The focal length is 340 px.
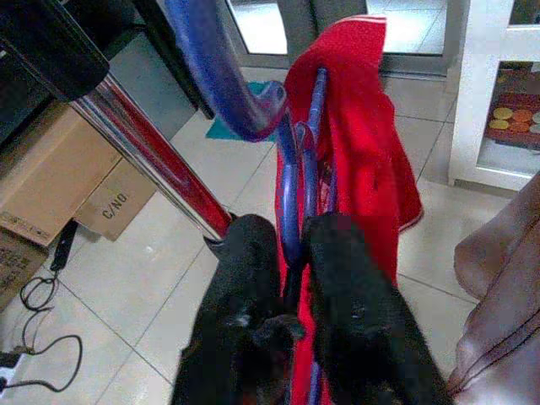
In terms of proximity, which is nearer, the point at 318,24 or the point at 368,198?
the point at 368,198

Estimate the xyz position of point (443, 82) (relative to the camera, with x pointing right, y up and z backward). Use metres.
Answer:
(0.588, 0.400, -1.159)

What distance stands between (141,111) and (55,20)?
0.151ft

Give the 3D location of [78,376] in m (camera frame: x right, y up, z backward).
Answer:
(-0.603, -0.553, -1.054)

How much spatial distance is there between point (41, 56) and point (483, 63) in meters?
0.735

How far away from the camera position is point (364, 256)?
71 millimetres

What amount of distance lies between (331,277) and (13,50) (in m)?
0.108

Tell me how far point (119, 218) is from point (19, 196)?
0.325 meters

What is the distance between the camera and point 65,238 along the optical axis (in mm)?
1399

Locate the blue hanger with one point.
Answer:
(291,181)

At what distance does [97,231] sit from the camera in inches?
48.32

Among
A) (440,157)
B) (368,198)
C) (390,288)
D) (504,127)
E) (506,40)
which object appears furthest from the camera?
(440,157)

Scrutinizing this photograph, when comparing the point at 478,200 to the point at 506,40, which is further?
the point at 478,200

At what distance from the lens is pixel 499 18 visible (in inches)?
22.05

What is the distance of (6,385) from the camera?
1.120 meters

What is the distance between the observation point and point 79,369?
1.066m

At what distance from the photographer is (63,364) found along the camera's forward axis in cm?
110.2

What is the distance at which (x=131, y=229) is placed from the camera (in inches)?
51.05
